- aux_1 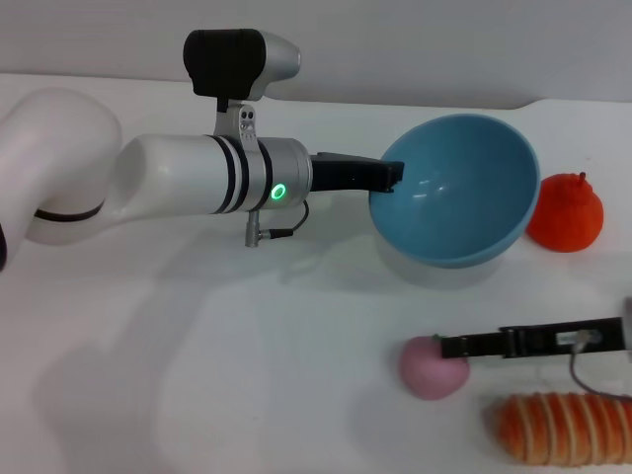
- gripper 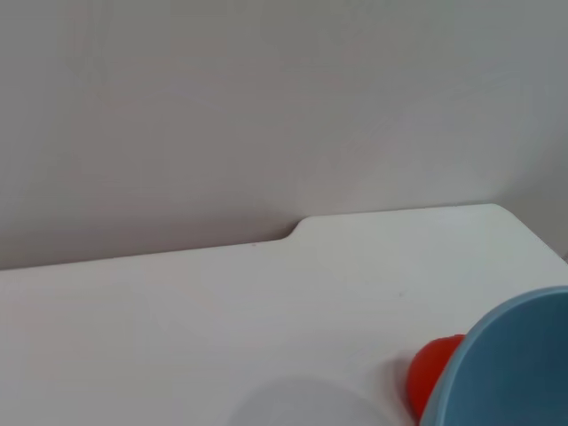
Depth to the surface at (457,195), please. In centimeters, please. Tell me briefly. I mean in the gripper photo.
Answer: Depth: 65.6 centimeters.
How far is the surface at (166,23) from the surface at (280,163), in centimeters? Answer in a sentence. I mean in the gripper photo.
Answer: It's about 16.2 centimeters.
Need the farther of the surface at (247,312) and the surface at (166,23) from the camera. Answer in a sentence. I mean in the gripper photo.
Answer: That would be the surface at (247,312).
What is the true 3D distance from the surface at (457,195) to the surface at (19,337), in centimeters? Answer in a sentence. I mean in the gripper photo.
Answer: It comes to 51.9 centimeters.
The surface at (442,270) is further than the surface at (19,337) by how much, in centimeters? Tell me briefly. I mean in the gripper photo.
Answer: 25.3 centimeters.
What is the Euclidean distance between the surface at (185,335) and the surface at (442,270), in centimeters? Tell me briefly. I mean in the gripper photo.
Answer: Looks like 29.9 centimeters.
